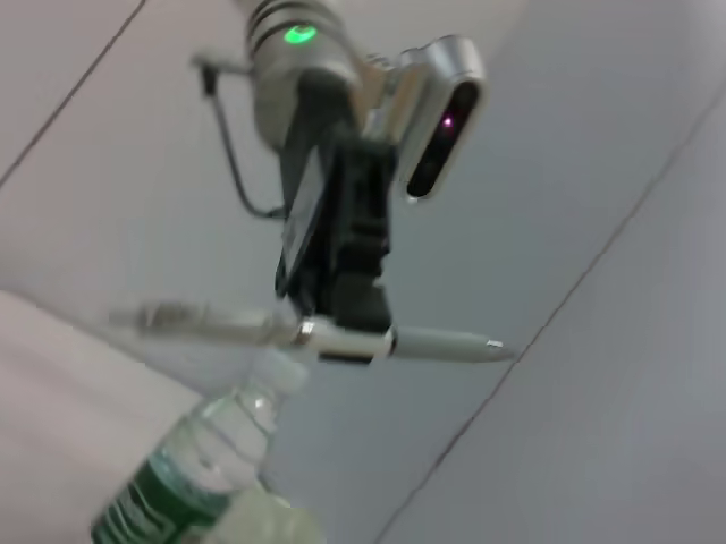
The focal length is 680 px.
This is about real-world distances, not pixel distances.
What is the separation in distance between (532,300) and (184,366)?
490 millimetres

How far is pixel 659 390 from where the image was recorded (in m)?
0.535

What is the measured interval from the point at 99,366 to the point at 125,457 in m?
0.195

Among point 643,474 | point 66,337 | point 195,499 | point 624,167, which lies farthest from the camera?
point 66,337

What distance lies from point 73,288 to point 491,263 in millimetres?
491

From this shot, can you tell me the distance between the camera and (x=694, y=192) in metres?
0.608

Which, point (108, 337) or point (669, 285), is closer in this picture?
point (669, 285)

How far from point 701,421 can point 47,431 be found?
49.3 centimetres

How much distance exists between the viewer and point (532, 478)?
22.35 inches

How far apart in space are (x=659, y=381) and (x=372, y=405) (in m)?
0.312

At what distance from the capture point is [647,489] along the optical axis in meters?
0.500

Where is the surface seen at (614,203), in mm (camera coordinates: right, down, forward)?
(235, -68, 667)

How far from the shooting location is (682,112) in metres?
0.666

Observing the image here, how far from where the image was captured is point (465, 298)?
0.738m

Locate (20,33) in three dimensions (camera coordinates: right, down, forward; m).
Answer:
(-0.357, -0.246, 0.708)

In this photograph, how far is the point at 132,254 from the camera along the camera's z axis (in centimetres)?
83.7

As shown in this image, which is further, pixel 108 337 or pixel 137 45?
pixel 108 337

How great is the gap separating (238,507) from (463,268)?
1.195 feet

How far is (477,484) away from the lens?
601 mm

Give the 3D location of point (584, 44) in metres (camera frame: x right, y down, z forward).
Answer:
(0.254, -0.273, 0.824)

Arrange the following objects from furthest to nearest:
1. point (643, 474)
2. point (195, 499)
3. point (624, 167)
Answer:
1. point (624, 167)
2. point (643, 474)
3. point (195, 499)

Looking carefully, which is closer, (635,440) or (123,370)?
(635,440)

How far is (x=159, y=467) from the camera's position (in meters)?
0.396
